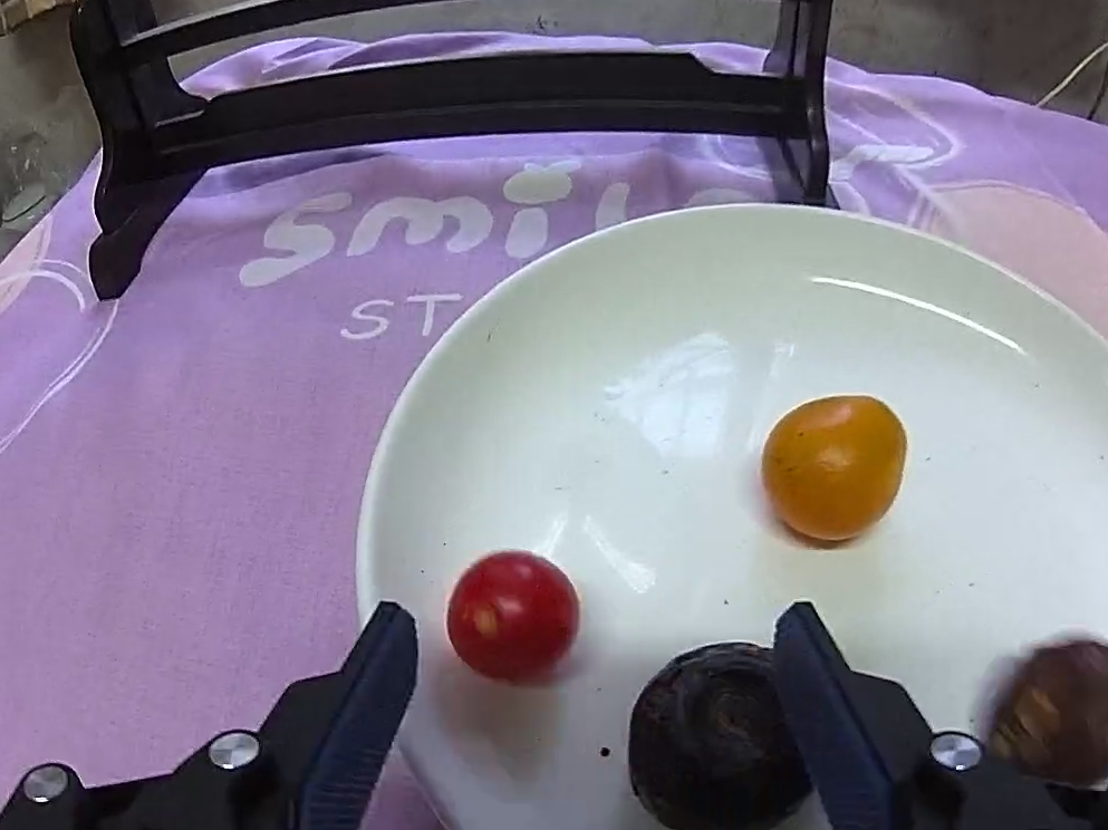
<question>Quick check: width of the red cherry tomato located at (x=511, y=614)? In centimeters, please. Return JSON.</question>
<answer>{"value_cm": 2.9}</answer>
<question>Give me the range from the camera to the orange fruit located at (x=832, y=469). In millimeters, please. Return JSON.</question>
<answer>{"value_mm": 161}</answer>
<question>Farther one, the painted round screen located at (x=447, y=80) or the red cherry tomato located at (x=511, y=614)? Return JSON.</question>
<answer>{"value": "painted round screen"}</answer>
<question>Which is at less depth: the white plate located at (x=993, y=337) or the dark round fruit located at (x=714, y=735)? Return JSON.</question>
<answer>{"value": "dark round fruit"}</answer>
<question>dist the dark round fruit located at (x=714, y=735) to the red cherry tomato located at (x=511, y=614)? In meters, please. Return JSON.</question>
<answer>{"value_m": 0.049}</answer>
